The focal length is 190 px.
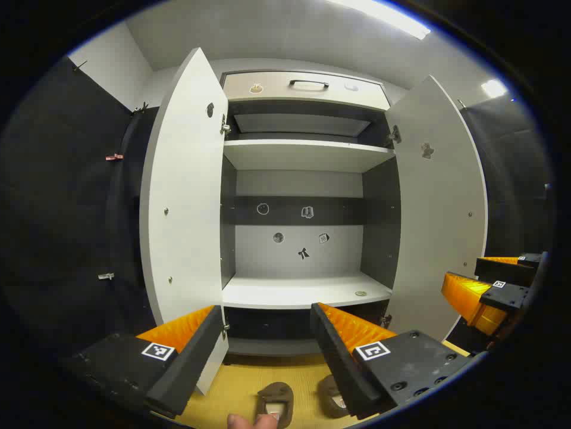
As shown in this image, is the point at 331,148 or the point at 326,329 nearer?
the point at 326,329

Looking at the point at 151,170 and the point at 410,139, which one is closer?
the point at 151,170

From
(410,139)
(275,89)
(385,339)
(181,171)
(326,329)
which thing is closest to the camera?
(385,339)

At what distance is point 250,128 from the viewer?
654mm

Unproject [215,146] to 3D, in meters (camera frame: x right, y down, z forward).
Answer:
(-0.151, -0.172, 0.373)

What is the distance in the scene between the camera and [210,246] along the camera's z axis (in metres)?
0.356

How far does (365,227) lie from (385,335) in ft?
2.149

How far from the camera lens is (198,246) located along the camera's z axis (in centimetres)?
30.0

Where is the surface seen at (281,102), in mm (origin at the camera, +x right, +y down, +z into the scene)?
(-4, -365, 461)

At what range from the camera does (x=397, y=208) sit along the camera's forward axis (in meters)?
0.472

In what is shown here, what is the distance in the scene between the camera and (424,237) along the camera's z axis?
1.096 feet

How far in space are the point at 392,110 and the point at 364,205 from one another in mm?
416

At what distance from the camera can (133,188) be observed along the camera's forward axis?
767mm

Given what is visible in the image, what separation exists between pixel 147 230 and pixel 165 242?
0.040 meters

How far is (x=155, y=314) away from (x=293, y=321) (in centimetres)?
56.5

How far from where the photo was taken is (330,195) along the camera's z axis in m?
0.712

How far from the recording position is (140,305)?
0.729m
